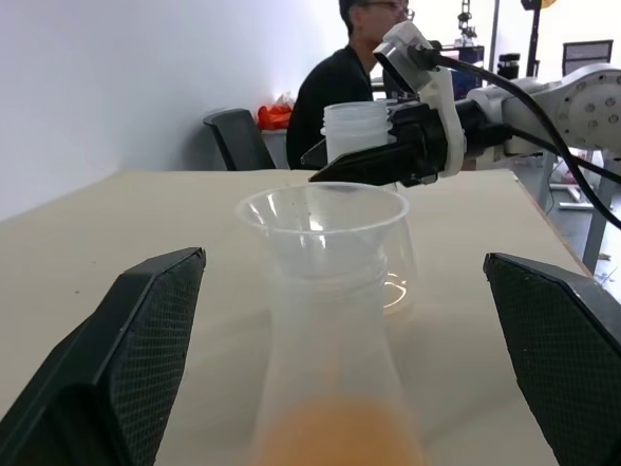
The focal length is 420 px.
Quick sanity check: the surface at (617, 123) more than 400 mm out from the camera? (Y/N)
N

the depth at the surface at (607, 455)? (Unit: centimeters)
~5.9 cm

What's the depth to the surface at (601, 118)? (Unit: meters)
~0.284 m

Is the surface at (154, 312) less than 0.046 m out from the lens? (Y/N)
N

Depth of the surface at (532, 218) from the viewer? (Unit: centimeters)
~51.7 cm

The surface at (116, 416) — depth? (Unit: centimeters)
~5.9 cm

